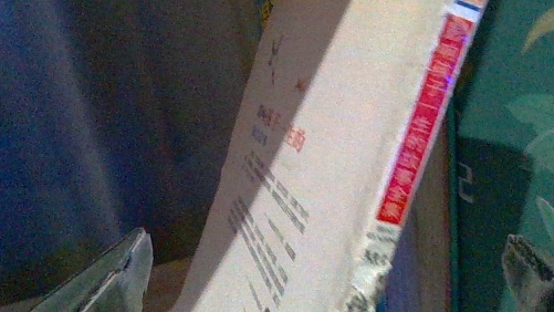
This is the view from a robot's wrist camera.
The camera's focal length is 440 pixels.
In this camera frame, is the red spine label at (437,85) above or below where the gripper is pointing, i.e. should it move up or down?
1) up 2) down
1
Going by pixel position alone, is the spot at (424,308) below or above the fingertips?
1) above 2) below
2
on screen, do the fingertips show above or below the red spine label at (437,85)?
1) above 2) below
2
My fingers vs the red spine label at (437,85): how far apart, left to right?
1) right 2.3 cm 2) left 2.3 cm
1
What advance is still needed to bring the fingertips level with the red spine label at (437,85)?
1.1 cm
